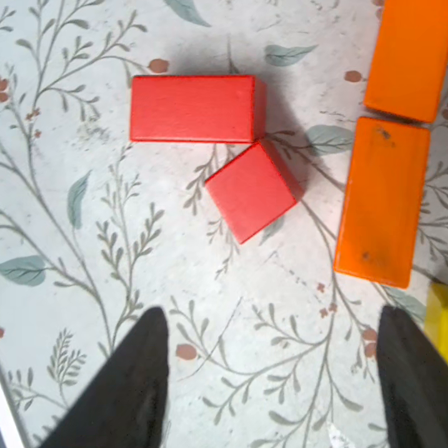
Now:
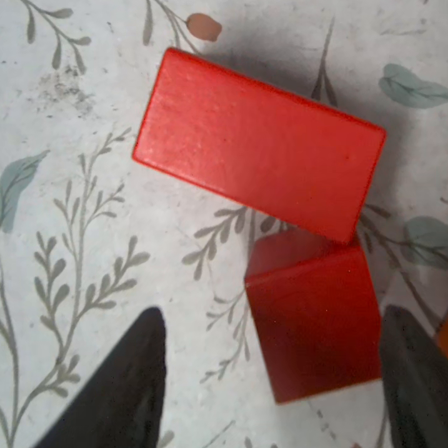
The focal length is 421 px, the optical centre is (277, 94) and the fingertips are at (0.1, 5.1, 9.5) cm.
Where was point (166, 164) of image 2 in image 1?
[146, 136]
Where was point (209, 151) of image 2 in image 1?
[167, 120]
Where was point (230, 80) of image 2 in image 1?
[169, 80]
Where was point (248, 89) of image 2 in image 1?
[179, 81]
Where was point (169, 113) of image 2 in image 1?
[141, 109]
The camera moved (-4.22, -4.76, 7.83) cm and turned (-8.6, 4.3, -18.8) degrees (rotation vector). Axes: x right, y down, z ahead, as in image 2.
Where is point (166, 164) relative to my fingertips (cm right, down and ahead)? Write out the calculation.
Match in image 1: (146, 136)
Lens distortion: small
Corrected for the turn = (146, 136) rotated by (8.6, -4.3, 18.8) degrees = (114, 23)
Parallax in y = 23 - 164 = -141 px
Pixels from centre = 23 - 94 = -71 px
Depth = (focal length * move down - pixels from centre * move ahead) / parallax = (421 * (-4.76) - (-71) * 7.83) / (-141) = (-2003.96 - (-555.93)) / (-141) = -1448.03 / (-141) = 10.3 cm
Right of the camera = (x - centre x) * depth / focal length = (166 - 277) * 10.3 / 421 = -2.7 cm
Down from the camera = (y - centre y) * depth / focal length = (164 - 94) * 10.3 / 421 = 1.7 cm
Offset = (right, down, depth) - fingertips = (-2.7, 1.7, 10.3) - (0.1, 5.1, 9.5) = (-2.8, -3.4, 0.8) cm
Between the fingers? no
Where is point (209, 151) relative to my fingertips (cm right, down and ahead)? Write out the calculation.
Match in image 1: (167, 120)
Lens distortion: small
Corrected for the turn = (167, 120) rotated by (8.6, -4.3, 18.8) degrees = (140, 14)
Parallax in y = 14 - 151 = -137 px
Pixels from centre = 14 - 94 = -80 px
Depth = (focal length * move down - pixels from centre * move ahead) / parallax = (421 * (-4.76) - (-80) * 7.83) / (-137) = (-2003.96 - (-626.4)) / (-137) = -1377.56 / (-137) = 10.1 cm
Right of the camera = (x - centre x) * depth / focal length = (209 - 277) * 10.1 / 421 = -1.6 cm
Down from the camera = (y - centre y) * depth / focal length = (151 - 94) * 10.1 / 421 = 1.4 cm
Offset = (right, down, depth) - fingertips = (-1.6, 1.4, 10.1) - (0.1, 5.1, 9.5) = (-1.7, -3.7, 0.6) cm
Between the fingers? no
